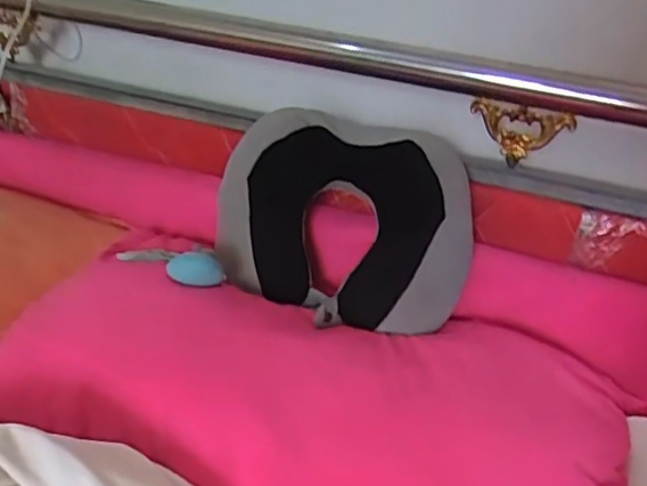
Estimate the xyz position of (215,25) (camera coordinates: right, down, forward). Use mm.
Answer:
(-152, -306, 949)

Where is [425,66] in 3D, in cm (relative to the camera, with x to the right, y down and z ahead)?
(12.8, -22.0, 84.2)

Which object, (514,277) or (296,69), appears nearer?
(514,277)

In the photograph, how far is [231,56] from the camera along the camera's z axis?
3.241 feet

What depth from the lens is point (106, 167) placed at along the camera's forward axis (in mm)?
1003

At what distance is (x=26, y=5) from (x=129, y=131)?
26.2 centimetres

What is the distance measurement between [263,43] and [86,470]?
24.78 inches

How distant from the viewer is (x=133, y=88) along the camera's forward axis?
121.8 centimetres

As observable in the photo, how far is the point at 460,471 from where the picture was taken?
23.67 inches

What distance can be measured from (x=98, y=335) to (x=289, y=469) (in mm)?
235

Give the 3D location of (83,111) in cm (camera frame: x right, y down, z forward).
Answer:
(-38.0, -20.9, 106.7)

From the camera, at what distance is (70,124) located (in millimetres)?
1093

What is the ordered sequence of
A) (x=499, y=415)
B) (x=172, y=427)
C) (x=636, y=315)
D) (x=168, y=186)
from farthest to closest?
(x=168, y=186), (x=636, y=315), (x=499, y=415), (x=172, y=427)

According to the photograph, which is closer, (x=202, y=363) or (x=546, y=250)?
(x=202, y=363)

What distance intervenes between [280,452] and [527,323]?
1.212 feet

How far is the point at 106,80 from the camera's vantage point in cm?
124.5

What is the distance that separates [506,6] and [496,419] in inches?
29.15

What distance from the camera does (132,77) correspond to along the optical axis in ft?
3.880

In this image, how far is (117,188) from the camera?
3.267 ft

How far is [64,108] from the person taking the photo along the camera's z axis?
3.556 feet

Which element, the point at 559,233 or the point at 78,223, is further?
the point at 78,223

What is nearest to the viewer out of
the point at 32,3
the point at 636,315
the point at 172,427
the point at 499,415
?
the point at 172,427

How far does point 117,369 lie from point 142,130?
1.736 ft
